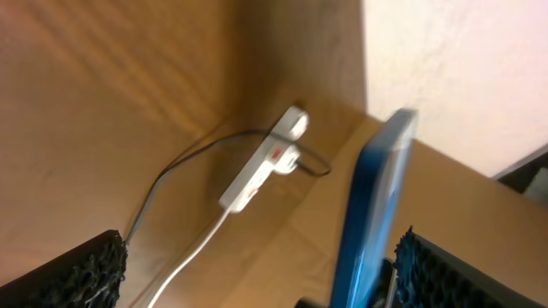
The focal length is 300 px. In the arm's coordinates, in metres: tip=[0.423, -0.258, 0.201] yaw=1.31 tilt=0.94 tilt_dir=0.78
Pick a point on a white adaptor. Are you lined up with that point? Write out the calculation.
White adaptor: at (275, 157)
Spot straight below the gripper: (6, 29)
Offset right in the image: about 0.205 m
Offset up in the image: about -0.285 m
Image right, in the arm's axes = (cos(yaw), sin(yaw)) = (cos(1.31), sin(1.31)) = (0.258, 0.966)
Image up, in the arm's axes = (-sin(yaw), cos(yaw)) = (-0.966, 0.258)
Move = offset right * image right + offset up * image up = 0.205 * (0.258, 0.966) + (-0.285) * (-0.966, 0.258) = (0.328, 0.124) m
Goal = tip + move = (0.423, -0.258) + (0.328, 0.124) = (0.751, -0.134) m
Distance to move = sqrt(0.328^2 + 0.124^2) = 0.351 m
Lined up (within 0.02 m)? 0.351 >= 0.02, so no
